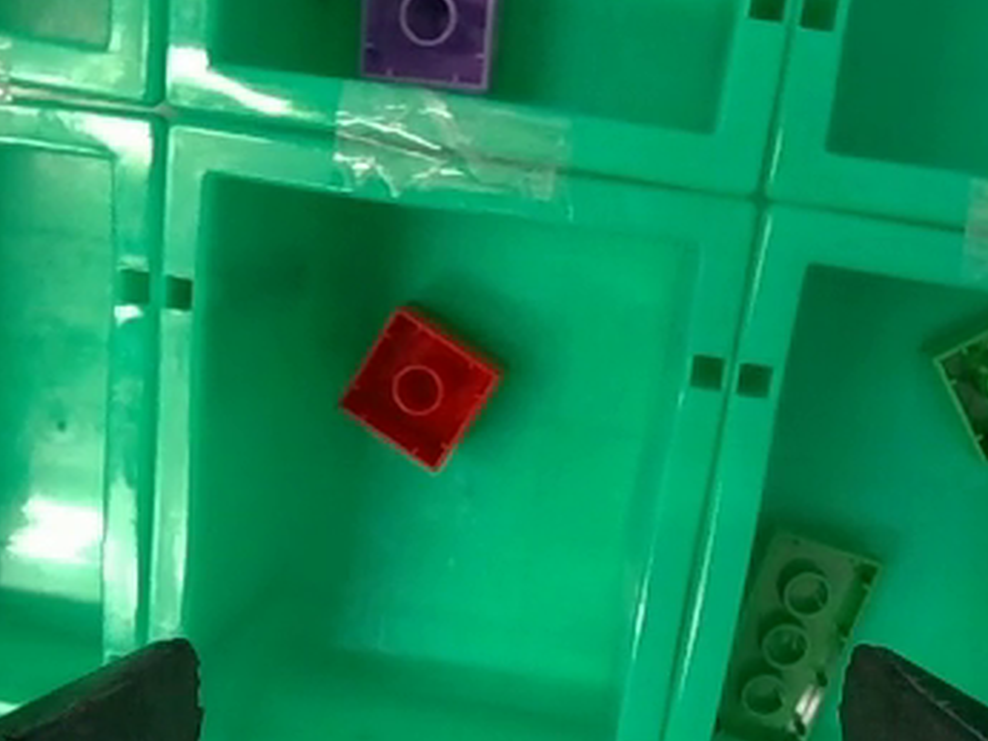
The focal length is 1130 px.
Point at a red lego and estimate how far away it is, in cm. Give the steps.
Position in the image: (419, 387)
Edges: (370, 354), (472, 424)
Span in the image = sqrt((472 - 370)^2 + (424 - 354)^2) = 124 px
Physical span ≈ 3.2 cm
Distance from the camera = focal length * physical span / span in the image = 1130 * 3.2 / 124 = 29.2 cm
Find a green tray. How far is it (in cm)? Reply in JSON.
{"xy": [161, 336], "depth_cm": 23.8}
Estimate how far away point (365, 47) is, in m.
0.267
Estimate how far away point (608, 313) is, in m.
0.302
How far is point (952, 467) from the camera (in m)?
0.306
